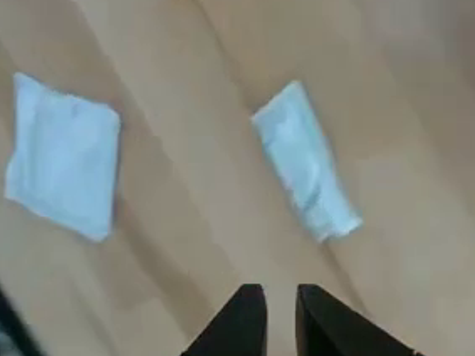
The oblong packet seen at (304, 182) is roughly 21 millimeters across.
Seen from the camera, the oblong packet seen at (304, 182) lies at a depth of 192 millimeters.
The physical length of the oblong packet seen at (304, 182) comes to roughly 54 millimeters.
